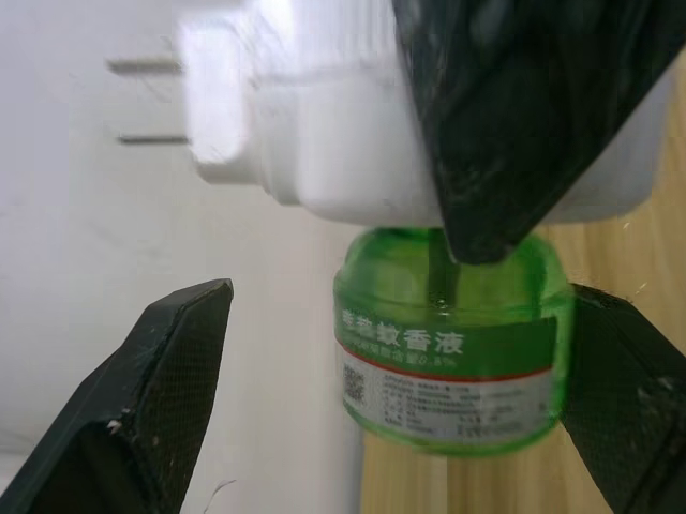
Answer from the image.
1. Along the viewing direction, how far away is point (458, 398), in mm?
70 millimeters.
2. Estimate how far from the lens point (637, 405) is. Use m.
0.064 meters.
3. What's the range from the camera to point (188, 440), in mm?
71 millimeters.
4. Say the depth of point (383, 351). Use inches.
2.8 inches.
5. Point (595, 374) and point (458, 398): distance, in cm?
2.5 centimeters.
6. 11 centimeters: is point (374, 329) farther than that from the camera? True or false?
False.
